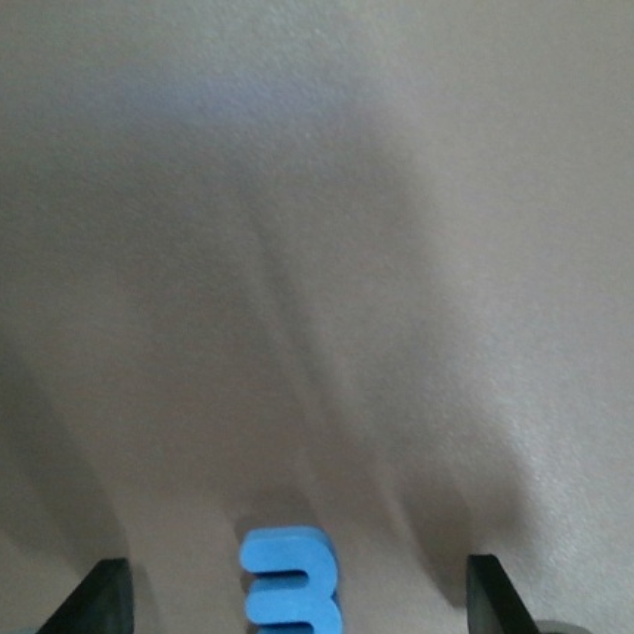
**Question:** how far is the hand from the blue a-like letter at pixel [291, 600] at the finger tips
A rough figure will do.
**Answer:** 1 inch

